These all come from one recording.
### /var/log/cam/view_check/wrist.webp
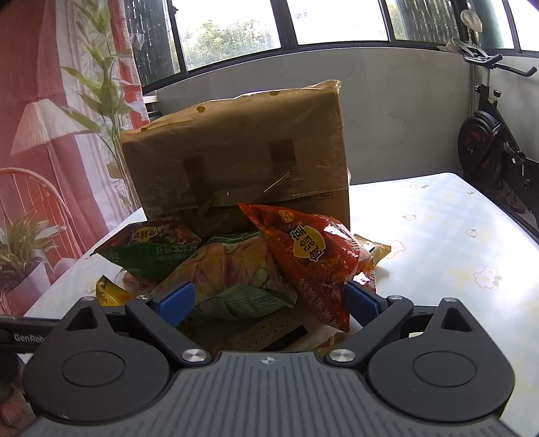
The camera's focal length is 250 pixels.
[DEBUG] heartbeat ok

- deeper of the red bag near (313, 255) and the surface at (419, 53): surface at (419, 53)
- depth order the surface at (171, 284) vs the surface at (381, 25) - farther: surface at (381, 25)
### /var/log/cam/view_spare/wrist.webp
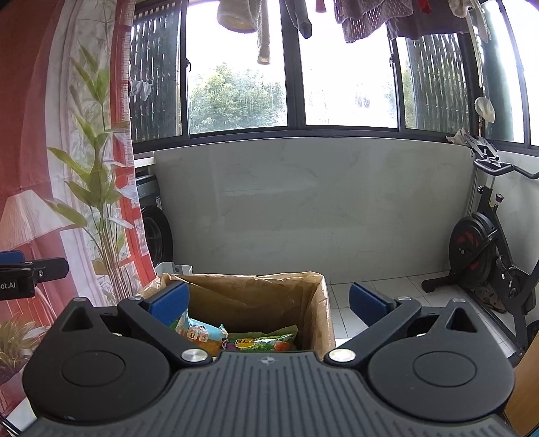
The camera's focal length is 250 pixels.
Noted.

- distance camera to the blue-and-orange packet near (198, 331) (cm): 33
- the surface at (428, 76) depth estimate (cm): 141
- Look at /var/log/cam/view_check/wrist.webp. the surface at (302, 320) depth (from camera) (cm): 21
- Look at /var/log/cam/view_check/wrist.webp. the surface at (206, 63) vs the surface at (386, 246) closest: surface at (386, 246)
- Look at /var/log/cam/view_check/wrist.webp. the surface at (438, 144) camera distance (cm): 146
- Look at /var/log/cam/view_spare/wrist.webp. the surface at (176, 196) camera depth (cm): 155
